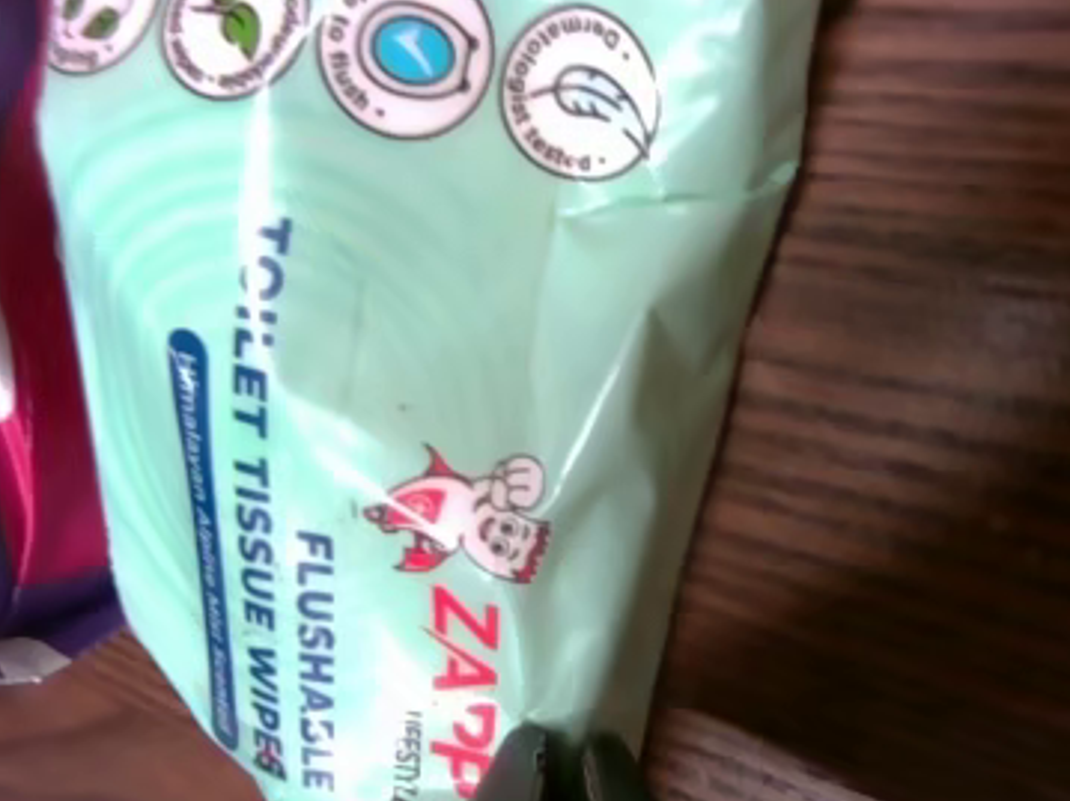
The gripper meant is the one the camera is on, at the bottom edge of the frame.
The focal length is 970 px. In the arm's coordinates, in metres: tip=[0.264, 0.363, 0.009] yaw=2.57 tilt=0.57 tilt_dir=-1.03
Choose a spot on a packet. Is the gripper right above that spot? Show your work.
Packet: pixel (424, 111)
Spot straight below the gripper: (642, 710)
Offset right in the picture ≈ -0.011 m
Offset up in the picture ≈ 0.063 m
Picture right, in the arm's axes = (cos(yaw), sin(yaw)) = (cos(2.57), sin(2.57)) = (-0.841, 0.541)
Picture up, in the arm's axes = (-sin(yaw), cos(yaw)) = (-0.541, -0.841)
Move = offset right × picture right + offset up × picture up = -0.011 × (-0.841, 0.541) + 0.063 × (-0.541, -0.841) = (-0.025, -0.059) m
New position = tip + move = (0.264, 0.363) + (-0.025, -0.059) = (0.239, 0.304) m
Length of the move = √((-0.025)² + (-0.059)²) = 0.064 m
Lined up (within 0.02 m)? 0.064 ≥ 0.02, so no
